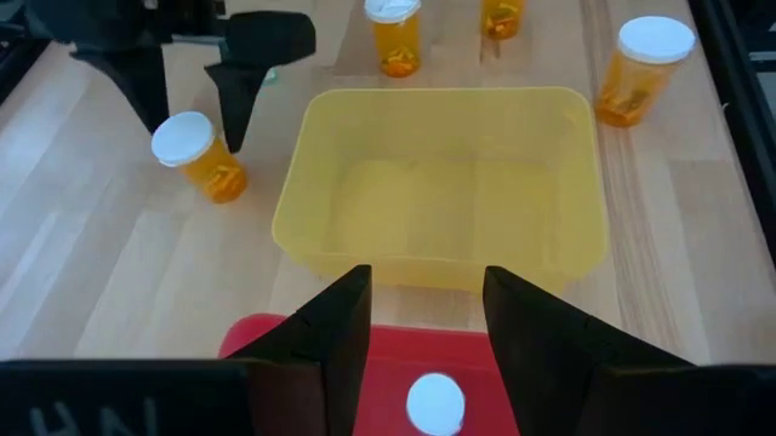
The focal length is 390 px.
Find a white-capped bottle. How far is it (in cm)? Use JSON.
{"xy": [435, 403], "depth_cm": 17.9}
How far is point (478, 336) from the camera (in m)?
0.194
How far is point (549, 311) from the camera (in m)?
0.075
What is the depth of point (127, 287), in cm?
30.6
